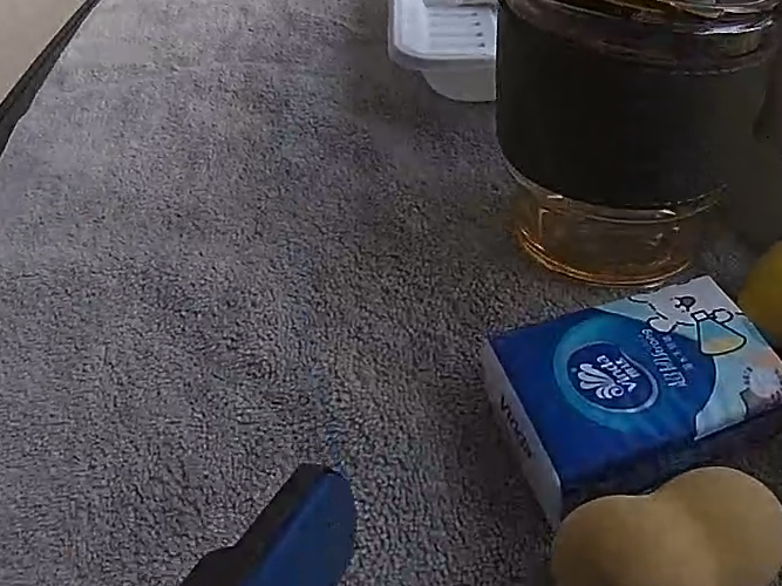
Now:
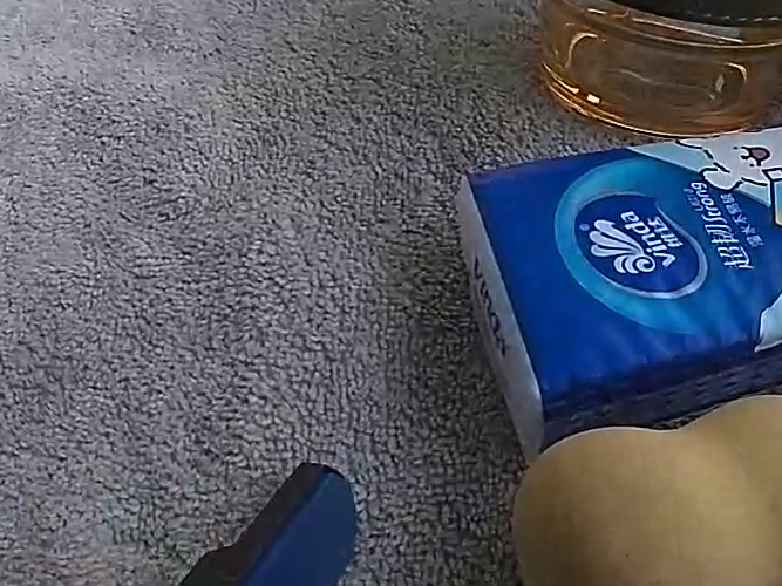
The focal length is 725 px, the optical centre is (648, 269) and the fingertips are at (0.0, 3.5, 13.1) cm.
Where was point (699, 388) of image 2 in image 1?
[660, 467]
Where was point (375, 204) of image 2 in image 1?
[414, 358]
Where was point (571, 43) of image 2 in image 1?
[539, 218]
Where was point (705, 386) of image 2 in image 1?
[663, 465]
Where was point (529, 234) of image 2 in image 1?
[537, 377]
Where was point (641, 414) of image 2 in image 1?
[625, 487]
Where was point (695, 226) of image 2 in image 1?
[647, 361]
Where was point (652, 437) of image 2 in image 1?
[634, 501]
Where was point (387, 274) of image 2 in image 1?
[434, 409]
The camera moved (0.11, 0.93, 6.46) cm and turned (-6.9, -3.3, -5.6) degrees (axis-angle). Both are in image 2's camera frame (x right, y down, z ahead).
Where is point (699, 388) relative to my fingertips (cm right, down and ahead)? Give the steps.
In image 1: (660, 467)
Lens distortion: small
Corrected for the turn = (660, 467) rotated by (6.9, 3.3, 5.6) degrees = (686, 378)
Disparity in x = 686 - 699 = -13 px
Pixels from centre = 686 - 648 = 38 px
Depth = (focal length · move right - pixels from centre · move ahead) / disparity = (725 · 0.11 - 38 · 6.46) / (-13) = (79.75 - 245.48) / (-13) = -165.73 / (-13) = 12.7 cm
Right of the camera = (x - centre x) · depth / focal length = (699 - 648) · 12.7 / 725 = 0.9 cm
Down from the camera = (y - centre y) · depth / focal length = (388 - 269) · 12.7 / 725 = 2.1 cm
Offset = (right, down, depth) - fingertips = (0.9, 2.1, 12.7) - (0.0, 3.5, 13.1) = (0.9, -1.4, -0.4) cm
If I closed now, would that point be between the fingertips? maybe
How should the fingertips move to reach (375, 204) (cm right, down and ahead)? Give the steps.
In image 1: (414, 358)
Lens distortion: small
Corrected for the turn = (414, 358) rotated by (6.9, 3.3, 5.6) degrees = (457, 249)
Disparity in x = 457 - 375 = 82 px
Pixels from centre = 457 - 648 = -191 px
Depth = (focal length · move right - pixels from centre · move ahead) / disparity = (725 · 0.11 - (-191) · 6.46) / 82 = (79.75 - (-1233.86)) / 82 = 1313.61 / 82 = 16.0 cm
Right of the camera ≈ -6.3 cm
Down from the camera ≈ -1.5 cm
Offset = (right, down, depth) - fingertips = (-6.3, -1.5, 16.0) - (0.0, 3.5, 13.1) = (-6.3, -5.0, 2.9) cm
If I closed now, would that point be between the fingertips? no
